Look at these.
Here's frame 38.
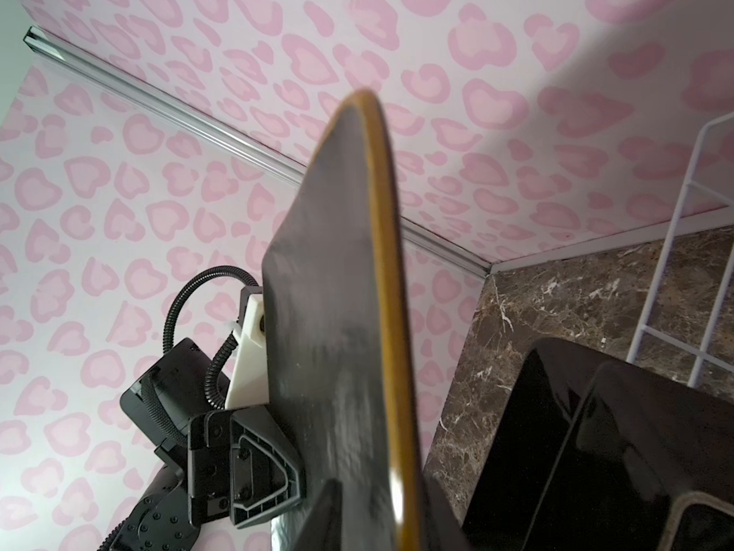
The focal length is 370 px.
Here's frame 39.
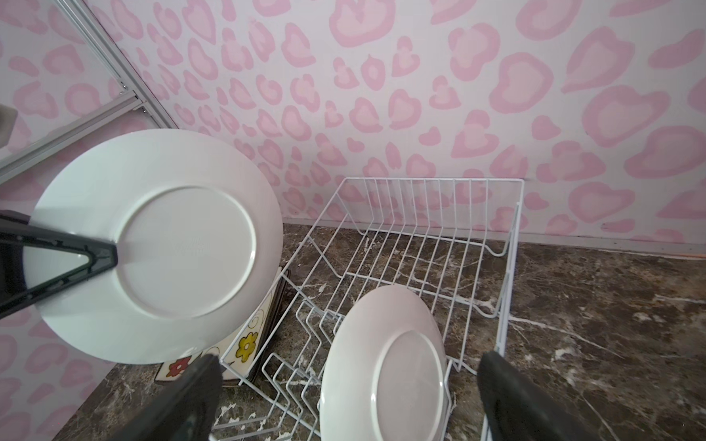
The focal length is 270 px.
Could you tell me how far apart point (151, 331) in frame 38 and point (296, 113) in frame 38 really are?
466 millimeters
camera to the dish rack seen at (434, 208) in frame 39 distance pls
541 millimeters
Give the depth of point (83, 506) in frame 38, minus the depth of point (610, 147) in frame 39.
303 millimeters
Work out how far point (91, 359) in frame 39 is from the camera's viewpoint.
609 millimeters
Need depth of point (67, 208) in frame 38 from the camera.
691 millimeters
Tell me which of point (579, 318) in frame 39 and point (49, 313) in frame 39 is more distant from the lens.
Point (579, 318) in frame 39
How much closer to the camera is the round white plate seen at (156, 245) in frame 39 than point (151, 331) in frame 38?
500 millimeters
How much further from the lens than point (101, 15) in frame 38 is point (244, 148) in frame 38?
161 millimeters
